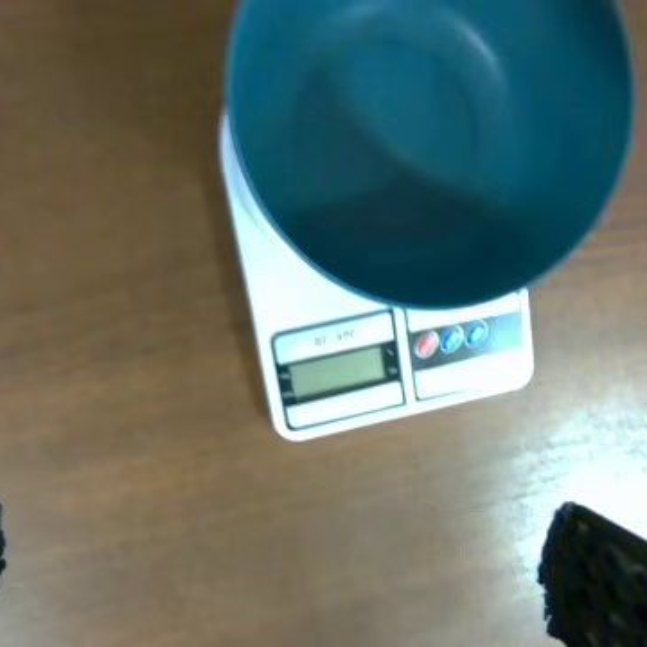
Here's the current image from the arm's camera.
From the tips of the fingers, how far forward along the approach axis is the blue bowl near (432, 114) in inches?
9.3
What is the fingertip distance to the white scale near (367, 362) in inches?
9.0
What's the image-vertical offset of the blue bowl from the gripper's line in the wrist camera in inches? Count up as positive.
1.5
Which direction, left or right, aligns the end effector with the blue bowl?
right
